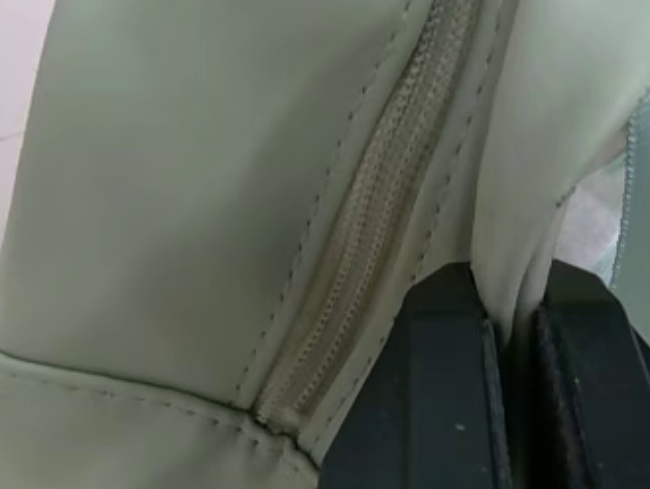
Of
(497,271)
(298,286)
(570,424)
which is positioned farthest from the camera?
(298,286)

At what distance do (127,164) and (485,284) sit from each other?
0.05 m

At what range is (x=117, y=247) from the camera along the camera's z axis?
0.370 ft

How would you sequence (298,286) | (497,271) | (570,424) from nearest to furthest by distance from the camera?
(570,424), (497,271), (298,286)

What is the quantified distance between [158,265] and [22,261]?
0.070 feet

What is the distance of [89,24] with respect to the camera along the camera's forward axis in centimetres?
10.8

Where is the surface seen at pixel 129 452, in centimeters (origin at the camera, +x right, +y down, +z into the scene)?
(-2.9, 3.2, 12.4)

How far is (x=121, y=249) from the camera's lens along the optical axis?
0.11 m

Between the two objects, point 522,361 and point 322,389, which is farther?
point 322,389

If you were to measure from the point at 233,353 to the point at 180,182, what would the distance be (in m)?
0.03

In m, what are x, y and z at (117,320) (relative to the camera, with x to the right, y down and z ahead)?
(-0.029, 0.011, 0.117)

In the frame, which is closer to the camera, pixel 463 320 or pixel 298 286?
pixel 463 320

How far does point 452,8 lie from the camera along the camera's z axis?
9.5cm

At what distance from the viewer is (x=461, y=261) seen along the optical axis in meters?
0.09

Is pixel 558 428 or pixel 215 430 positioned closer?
pixel 558 428

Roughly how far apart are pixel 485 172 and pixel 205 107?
39 millimetres

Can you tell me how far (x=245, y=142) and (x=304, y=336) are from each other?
0.090 feet

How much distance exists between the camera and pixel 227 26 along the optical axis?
0.334 ft

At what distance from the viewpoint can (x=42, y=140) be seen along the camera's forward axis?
114mm

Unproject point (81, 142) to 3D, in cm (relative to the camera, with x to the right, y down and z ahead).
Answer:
(-3.2, -1.4, 11.1)

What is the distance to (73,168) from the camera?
11.2 centimetres

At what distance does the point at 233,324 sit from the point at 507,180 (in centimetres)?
4.7

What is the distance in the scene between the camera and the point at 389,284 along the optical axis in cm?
10.3
